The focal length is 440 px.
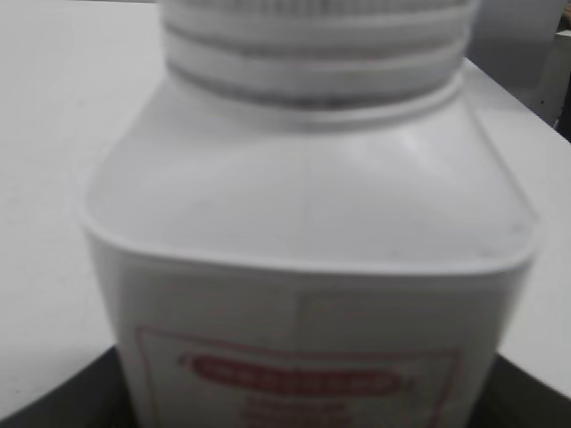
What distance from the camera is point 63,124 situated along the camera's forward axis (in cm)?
26.9

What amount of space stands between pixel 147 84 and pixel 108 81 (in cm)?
3.1

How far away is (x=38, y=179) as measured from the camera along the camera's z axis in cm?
21.8

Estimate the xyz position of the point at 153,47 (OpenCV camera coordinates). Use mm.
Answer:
(-120, -139, 403)

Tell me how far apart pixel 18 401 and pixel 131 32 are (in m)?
0.40

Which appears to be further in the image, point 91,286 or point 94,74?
point 94,74

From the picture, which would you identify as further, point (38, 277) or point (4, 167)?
point (4, 167)

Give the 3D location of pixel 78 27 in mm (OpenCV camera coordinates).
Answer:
(-216, -180, 461)

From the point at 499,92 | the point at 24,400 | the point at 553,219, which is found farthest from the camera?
the point at 499,92

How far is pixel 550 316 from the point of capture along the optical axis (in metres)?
0.15

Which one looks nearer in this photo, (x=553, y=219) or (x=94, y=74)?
(x=553, y=219)

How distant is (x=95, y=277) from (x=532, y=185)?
20.6 cm

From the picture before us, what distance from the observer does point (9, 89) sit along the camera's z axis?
0.32 metres

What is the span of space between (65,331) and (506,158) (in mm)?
227

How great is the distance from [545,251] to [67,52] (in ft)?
1.29

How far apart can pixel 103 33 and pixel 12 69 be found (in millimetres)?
114

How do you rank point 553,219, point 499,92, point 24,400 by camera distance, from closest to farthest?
point 24,400 → point 553,219 → point 499,92

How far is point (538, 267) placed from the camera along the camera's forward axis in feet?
0.57

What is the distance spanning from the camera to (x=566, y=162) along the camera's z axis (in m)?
0.24

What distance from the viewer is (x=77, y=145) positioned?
0.25 metres

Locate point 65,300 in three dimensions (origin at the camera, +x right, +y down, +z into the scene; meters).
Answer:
(-0.077, 0.035, 0.155)

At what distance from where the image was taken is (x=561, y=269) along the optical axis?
172mm

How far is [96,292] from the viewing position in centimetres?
15.8
